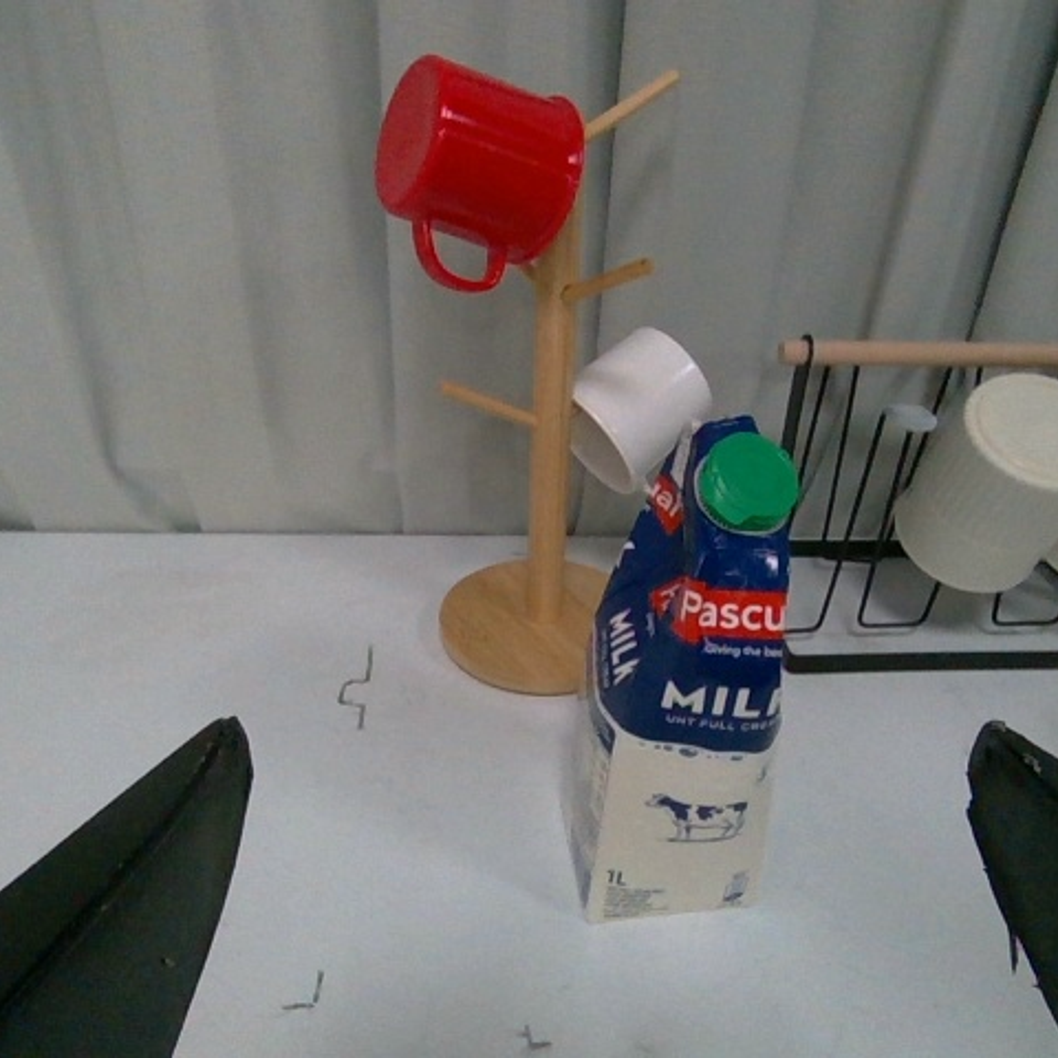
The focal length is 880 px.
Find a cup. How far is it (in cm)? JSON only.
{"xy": [477, 153], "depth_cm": 35.5}
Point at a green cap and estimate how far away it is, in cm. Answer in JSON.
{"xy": [746, 472], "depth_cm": 27.6}
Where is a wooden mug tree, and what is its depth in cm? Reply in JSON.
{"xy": [516, 622], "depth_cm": 52.8}
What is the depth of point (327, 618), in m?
0.55
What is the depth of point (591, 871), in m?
0.36
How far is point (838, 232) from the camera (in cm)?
51.4
